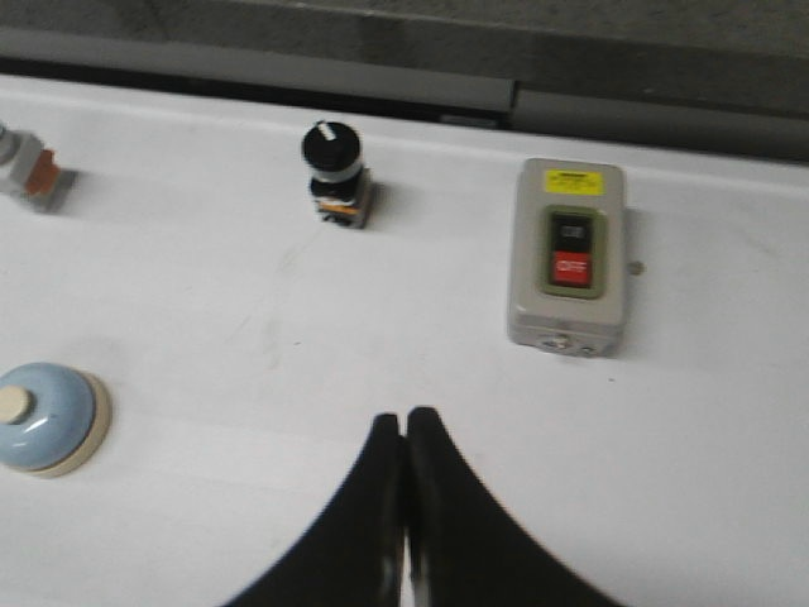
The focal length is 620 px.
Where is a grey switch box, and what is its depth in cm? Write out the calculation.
Location: (569, 258)
Endpoints: (564, 353), (575, 163)
Size in pixels = sqrt((575 - 564)^2 + (353 - 163)^2) = 190 px
True size ≈ 10.8 cm
Distance from the camera = focal length * true size / size in pixels = 620 * 10.8 / 190 = 35.2 cm
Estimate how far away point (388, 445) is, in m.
0.096
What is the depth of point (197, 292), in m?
0.388
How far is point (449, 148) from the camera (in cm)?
42.6
